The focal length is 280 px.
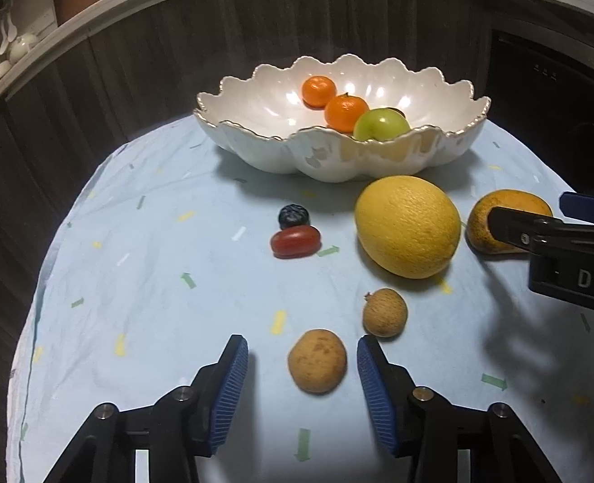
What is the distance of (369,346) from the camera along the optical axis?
10.2 centimetres

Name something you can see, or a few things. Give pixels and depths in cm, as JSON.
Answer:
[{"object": "yellow citrus", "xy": [408, 227], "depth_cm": 12.0}, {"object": "brown longan", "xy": [316, 360], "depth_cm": 10.0}]

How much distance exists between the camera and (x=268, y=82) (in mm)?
320

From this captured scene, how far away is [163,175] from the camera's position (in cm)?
26.7

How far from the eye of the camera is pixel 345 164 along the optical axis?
0.17 metres

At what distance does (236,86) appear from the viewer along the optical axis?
0.29 metres

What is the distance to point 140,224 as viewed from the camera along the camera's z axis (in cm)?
21.2

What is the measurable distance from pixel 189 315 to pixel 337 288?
3.38 inches

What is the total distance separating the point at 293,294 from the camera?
0.495 ft

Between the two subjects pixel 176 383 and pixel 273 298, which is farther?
pixel 273 298

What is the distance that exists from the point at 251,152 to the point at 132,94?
583mm

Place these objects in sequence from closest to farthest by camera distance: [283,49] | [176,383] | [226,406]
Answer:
[226,406] → [176,383] → [283,49]

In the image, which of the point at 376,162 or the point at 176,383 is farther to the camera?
the point at 376,162

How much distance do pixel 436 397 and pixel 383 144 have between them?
133 mm

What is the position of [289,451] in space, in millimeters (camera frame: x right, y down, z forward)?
(-3, 87, 91)

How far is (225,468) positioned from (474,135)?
0.25m

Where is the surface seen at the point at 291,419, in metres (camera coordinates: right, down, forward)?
(-0.003, 0.076, 0.102)

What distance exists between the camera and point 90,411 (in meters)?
0.10
